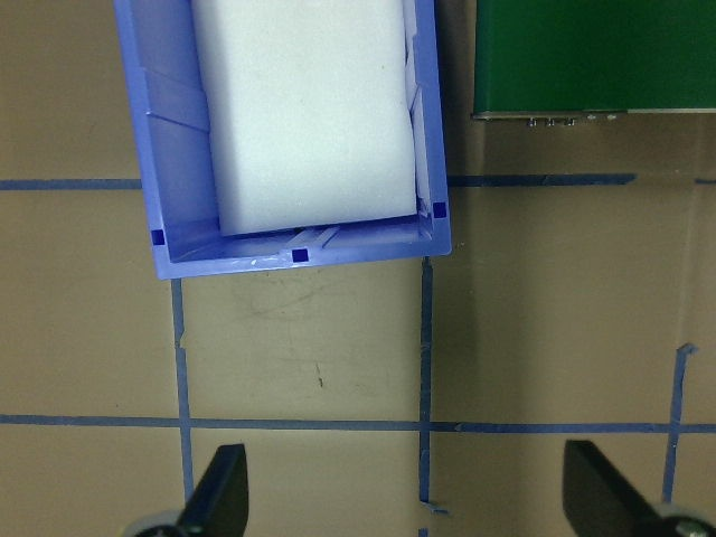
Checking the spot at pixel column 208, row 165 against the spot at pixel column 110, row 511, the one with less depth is the spot at pixel column 208, row 165.
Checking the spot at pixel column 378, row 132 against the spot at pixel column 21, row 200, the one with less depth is the spot at pixel column 378, row 132.
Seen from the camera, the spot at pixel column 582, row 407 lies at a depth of 50.2 centimeters.
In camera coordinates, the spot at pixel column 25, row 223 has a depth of 50.4 centimeters.
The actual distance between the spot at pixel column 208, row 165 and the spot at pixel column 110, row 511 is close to 39.7 centimeters.
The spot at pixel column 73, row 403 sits 53.6 centimeters from the camera.
